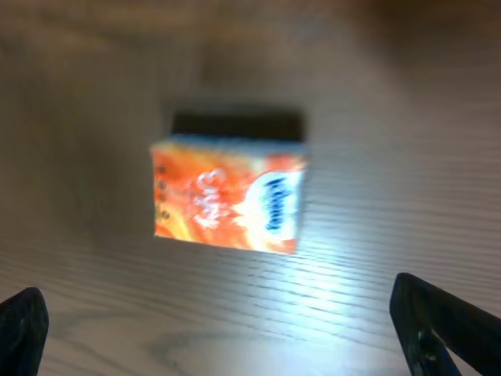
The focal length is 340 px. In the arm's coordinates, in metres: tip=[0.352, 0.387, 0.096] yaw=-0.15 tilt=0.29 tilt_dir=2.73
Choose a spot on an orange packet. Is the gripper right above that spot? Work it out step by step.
Orange packet: pixel (227, 181)
Where the gripper would land: (254, 206)
Gap right in the picture ≈ -0.015 m
Gap up in the picture ≈ 0.012 m
Picture right, in the arm's axes = (cos(yaw), sin(yaw)) = (cos(-0.15), sin(-0.15)) = (0.989, -0.149)
Picture up, in the arm's axes = (-sin(yaw), cos(yaw)) = (0.149, 0.989)
Move = gap right × picture right + gap up × picture up = -0.015 × (0.989, -0.149) + 0.012 × (0.149, 0.989) = (-0.013, 0.014) m
Goal = tip + move = (0.352, 0.387) + (-0.013, 0.014) = (0.339, 0.401) m
Length of the move = √((-0.013)² + 0.014²) = 0.019 m
Lined up (within 0.02 m)? 0.019 < 0.02, so yes
